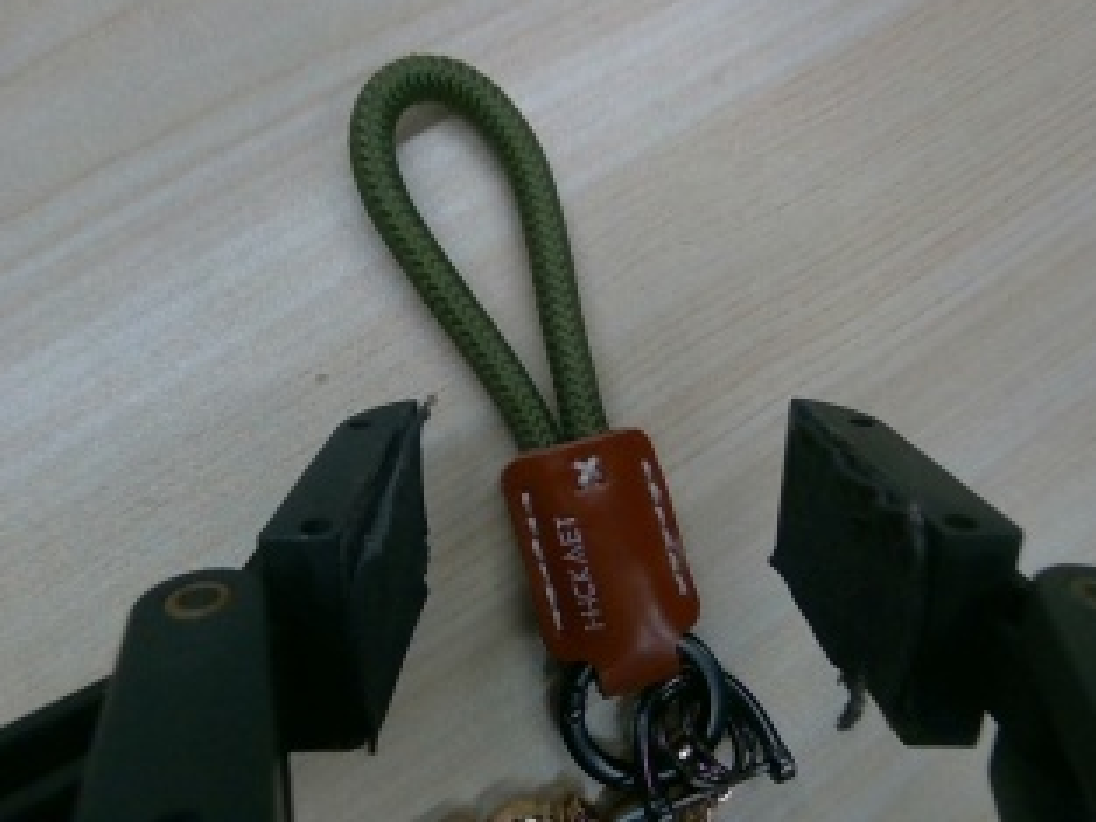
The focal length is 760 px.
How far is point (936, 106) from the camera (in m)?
0.142
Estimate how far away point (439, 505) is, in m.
0.123
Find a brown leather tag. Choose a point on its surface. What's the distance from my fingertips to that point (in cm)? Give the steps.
Where the fingertips would meet: at (611, 452), depth: about 11.4 cm
Brown leather tag: at (614, 596), depth: about 11.5 cm
Ahead = object depth - fingertip depth = 11.5 - 11.4 = 0.1 cm
Right of the fingertips: about 0.1 cm
Down from the fingertips: about 2.2 cm
Total distance = sqrt(ahead^2 + right^2 + down^2) = sqrt(0.1^2 + 0.1^2 + 2.2^2) = 2.2 cm
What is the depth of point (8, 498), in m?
0.112
